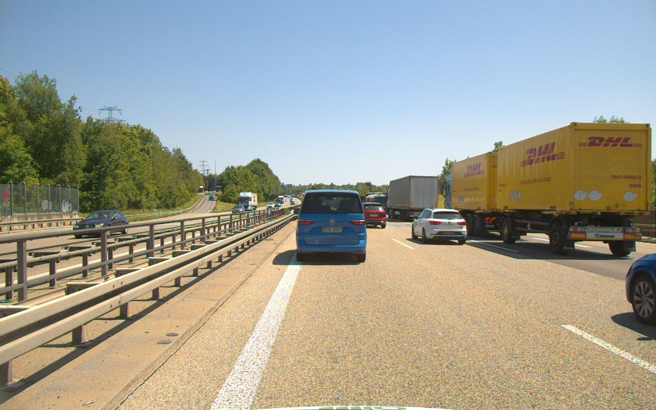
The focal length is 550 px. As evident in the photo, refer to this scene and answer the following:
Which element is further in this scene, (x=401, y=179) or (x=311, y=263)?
(x=401, y=179)

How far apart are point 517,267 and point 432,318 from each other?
24.2ft

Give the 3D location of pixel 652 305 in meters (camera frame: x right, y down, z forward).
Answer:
(4.29, 1.33, 7.41)

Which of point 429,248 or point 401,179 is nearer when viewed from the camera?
point 429,248

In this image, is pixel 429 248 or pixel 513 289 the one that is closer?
pixel 513 289

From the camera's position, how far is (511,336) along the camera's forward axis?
6.57 m

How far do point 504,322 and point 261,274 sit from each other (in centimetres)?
624

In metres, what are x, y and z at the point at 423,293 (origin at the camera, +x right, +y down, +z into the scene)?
(1.59, 1.55, 9.73)

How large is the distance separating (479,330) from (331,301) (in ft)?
9.01

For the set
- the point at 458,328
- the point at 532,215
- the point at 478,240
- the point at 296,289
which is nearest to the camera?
the point at 458,328

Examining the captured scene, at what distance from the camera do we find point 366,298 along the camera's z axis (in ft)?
30.0

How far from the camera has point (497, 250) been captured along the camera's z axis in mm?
19762

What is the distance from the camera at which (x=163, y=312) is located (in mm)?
7537

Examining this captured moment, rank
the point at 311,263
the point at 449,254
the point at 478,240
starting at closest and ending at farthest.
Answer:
the point at 311,263 → the point at 449,254 → the point at 478,240

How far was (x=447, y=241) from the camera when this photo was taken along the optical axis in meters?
23.9

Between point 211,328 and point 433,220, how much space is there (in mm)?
16181

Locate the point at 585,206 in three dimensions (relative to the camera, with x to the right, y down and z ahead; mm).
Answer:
(7849, 141, 17185)

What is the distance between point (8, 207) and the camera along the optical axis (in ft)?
154

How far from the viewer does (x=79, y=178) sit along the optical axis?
56.1 meters

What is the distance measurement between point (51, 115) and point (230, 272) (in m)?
51.5

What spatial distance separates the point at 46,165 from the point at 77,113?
235 inches

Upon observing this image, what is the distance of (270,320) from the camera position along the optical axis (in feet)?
24.1

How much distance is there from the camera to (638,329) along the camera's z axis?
23.4 feet
